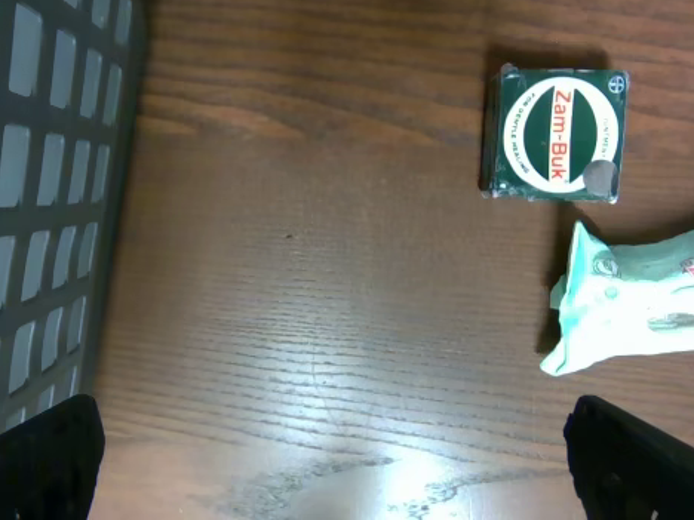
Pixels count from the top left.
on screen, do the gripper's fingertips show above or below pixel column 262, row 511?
The gripper's fingertips appear above pixel column 262, row 511 in the 2D image.
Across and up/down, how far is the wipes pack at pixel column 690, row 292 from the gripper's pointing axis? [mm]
To center the wipes pack at pixel column 690, row 292 on the tool axis, the gripper moves 171 millimetres right and 43 millimetres down.
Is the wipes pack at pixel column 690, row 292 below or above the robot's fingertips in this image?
The wipes pack at pixel column 690, row 292 appears above the robot's fingertips in the image.
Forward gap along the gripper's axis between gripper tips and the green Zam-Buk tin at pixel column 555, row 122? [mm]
Around 166 millimetres forward.
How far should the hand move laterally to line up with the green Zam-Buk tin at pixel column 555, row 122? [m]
Roughly 0.110 metres right for the green Zam-Buk tin at pixel column 555, row 122.
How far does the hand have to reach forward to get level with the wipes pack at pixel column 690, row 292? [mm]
Still 123 millimetres.
